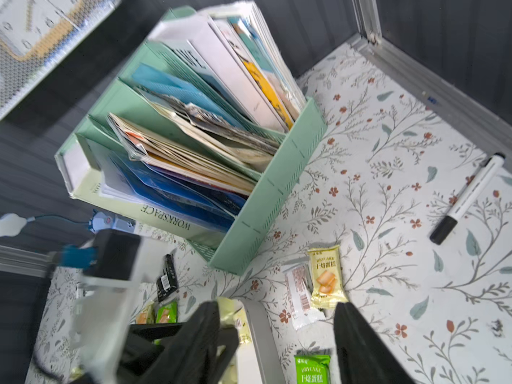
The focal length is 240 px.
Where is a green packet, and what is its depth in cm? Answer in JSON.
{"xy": [314, 364], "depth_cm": 32.6}
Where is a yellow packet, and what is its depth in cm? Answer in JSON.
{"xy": [329, 295], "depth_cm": 35.5}
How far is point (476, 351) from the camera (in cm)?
26.7
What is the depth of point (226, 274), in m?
0.476
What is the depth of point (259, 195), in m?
0.424
